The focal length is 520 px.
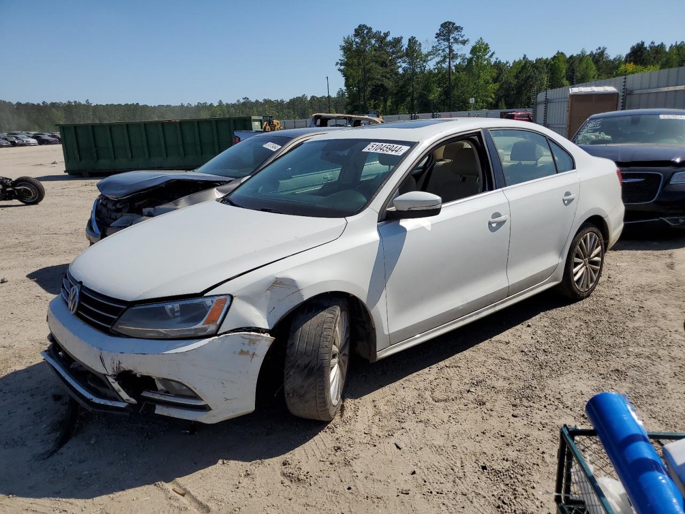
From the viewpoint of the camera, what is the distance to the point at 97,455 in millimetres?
2871

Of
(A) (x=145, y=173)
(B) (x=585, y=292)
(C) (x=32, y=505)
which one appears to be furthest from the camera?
(A) (x=145, y=173)

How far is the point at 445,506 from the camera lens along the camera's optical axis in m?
2.45

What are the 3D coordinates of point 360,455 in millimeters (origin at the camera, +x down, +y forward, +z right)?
(1080, 2840, 101)

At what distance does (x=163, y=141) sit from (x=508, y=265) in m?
17.8

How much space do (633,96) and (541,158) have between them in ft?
56.8

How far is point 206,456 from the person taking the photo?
9.41ft

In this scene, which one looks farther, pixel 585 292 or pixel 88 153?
pixel 88 153

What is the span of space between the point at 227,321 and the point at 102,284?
0.80 metres

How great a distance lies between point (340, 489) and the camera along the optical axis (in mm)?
2586

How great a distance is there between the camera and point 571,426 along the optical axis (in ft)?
9.96

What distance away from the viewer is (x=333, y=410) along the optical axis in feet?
10.0

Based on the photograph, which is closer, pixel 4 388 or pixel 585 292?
pixel 4 388

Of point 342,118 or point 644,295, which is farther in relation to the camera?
point 342,118

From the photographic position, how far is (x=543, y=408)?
3225 millimetres

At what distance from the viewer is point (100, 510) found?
8.06 feet

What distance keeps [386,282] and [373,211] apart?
45cm

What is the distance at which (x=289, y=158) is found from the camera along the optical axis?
169 inches

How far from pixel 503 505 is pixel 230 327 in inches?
61.2

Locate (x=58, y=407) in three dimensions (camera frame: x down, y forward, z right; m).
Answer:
(0.97, 3.37, -1.84)

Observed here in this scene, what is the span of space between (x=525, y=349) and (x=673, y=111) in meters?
6.31

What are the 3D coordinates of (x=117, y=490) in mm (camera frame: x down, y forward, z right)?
(1162, 2598, -1122)

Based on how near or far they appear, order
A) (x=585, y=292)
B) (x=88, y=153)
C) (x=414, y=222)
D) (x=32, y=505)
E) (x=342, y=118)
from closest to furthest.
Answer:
(x=32, y=505) → (x=414, y=222) → (x=585, y=292) → (x=342, y=118) → (x=88, y=153)
